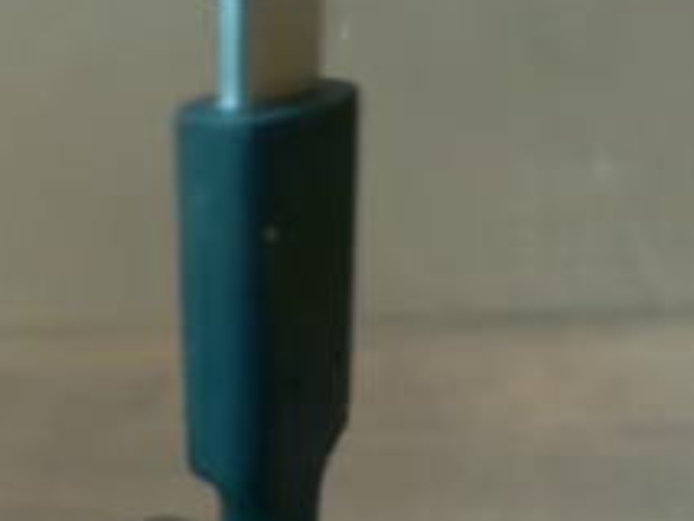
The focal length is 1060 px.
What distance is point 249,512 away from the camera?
7.6 centimetres

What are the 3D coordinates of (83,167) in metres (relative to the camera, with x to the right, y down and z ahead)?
(-0.183, -0.064, 0.725)

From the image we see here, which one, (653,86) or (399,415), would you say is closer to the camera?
(653,86)

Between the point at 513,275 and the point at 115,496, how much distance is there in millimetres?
322

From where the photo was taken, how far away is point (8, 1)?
624 mm

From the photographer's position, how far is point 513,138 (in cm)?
55.5

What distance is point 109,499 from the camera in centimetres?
73.5

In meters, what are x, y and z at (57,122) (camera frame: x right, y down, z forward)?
(-0.193, -0.091, 0.697)

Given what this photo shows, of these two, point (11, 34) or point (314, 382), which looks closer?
point (314, 382)

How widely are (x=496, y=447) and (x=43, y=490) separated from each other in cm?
36.6

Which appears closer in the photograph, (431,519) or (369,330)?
(431,519)

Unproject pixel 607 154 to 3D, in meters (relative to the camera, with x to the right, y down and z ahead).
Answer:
(0.129, -0.052, 0.539)

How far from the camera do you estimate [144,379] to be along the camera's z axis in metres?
0.816

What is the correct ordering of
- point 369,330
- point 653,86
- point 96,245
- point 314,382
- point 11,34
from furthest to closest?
point 96,245
point 369,330
point 11,34
point 653,86
point 314,382

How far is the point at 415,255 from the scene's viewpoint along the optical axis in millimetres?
659

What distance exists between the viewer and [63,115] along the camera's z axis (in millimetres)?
693

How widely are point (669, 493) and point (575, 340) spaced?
0.408 ft

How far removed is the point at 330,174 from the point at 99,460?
74.0cm

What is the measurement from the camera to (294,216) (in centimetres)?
7.1

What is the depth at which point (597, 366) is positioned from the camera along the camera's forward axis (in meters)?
0.607

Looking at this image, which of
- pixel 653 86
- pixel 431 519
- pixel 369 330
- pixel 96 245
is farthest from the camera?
pixel 96 245

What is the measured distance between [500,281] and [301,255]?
582mm

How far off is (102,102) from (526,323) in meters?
0.298
